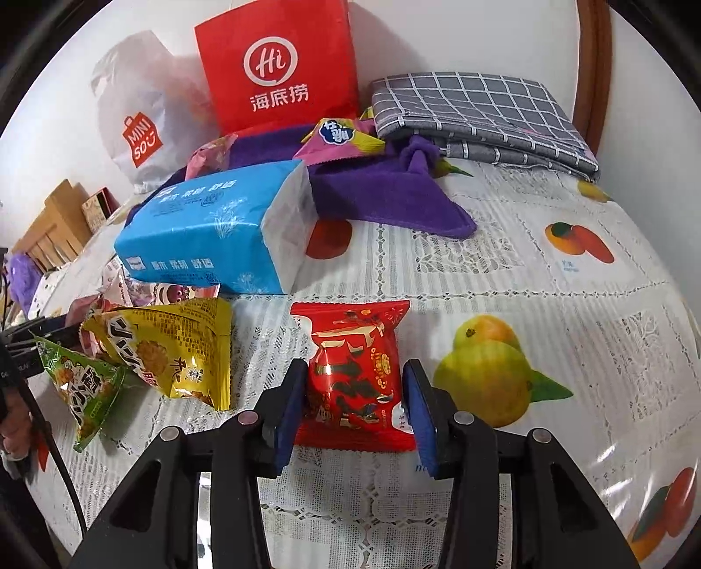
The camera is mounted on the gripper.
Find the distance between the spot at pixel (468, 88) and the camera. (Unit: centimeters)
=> 31.7 centimeters
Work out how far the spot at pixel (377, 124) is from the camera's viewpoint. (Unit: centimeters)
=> 27.1 centimeters
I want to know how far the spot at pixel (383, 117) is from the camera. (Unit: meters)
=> 0.267 meters
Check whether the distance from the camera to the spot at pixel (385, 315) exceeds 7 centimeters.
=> Yes
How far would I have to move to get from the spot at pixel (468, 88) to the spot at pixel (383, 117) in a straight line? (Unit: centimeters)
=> 20.9 centimeters
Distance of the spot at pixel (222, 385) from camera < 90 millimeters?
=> No
